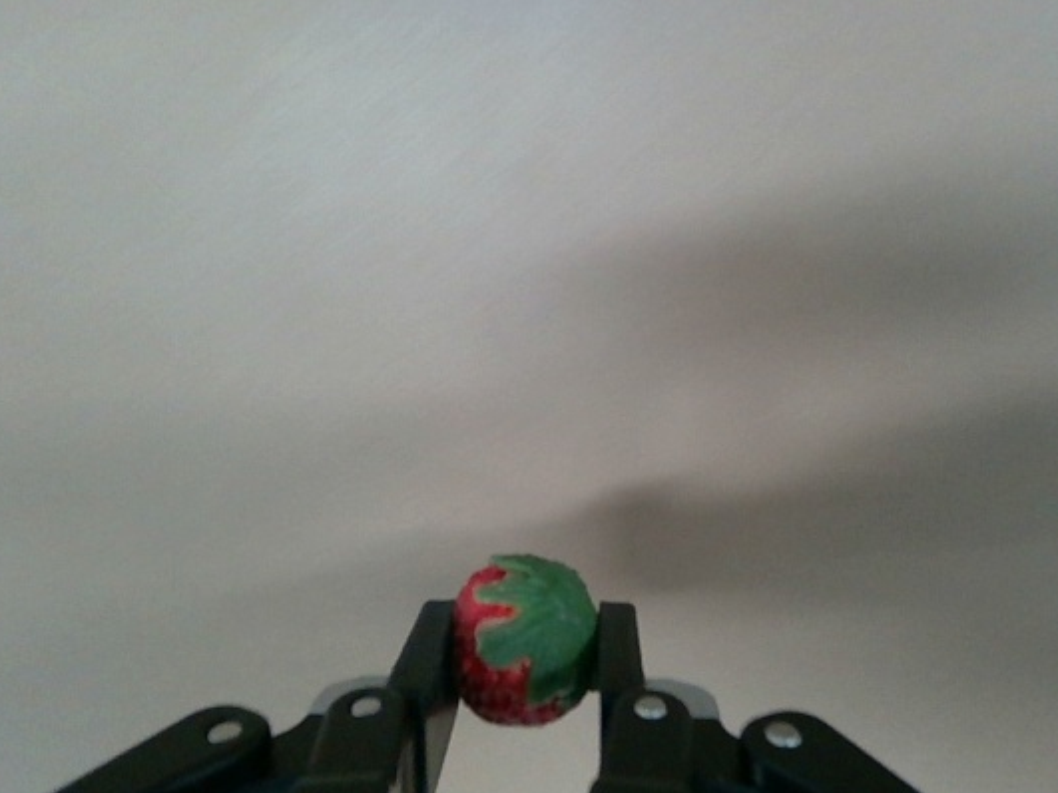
Query: What depth does the camera see the strawberry at? Roughly is fine.
Result: I'd estimate 0.13m.
